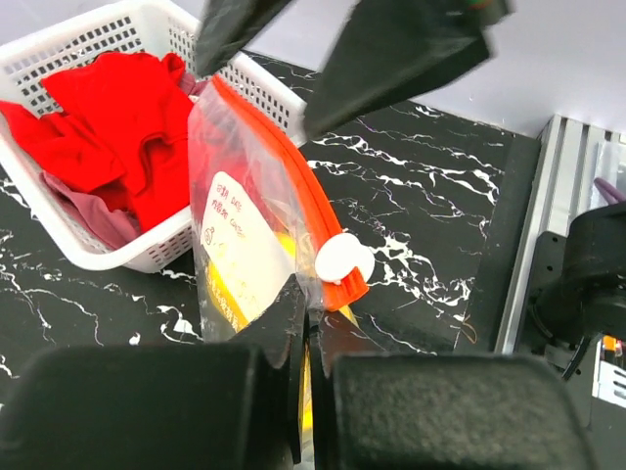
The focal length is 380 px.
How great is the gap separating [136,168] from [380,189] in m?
0.277

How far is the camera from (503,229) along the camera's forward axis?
1.487ft

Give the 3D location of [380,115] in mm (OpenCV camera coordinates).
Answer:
(93, -175, 540)

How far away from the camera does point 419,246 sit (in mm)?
433

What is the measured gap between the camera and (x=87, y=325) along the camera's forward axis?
0.381 meters

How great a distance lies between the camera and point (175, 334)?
0.378m

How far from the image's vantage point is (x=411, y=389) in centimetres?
3.2

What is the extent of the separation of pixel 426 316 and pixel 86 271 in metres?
0.366

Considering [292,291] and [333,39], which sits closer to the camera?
[292,291]

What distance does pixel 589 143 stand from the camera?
515 millimetres

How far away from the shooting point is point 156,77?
0.428 m

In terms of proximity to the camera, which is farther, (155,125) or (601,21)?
(601,21)

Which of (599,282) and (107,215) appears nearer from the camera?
(599,282)

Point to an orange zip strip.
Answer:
[284,157]

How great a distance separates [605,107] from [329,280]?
587mm

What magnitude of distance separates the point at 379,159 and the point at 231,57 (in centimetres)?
39.2

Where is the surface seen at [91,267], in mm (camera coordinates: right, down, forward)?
(-177, 23, 300)

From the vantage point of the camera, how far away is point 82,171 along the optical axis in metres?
0.380

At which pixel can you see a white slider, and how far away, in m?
(342, 260), 0.109 m
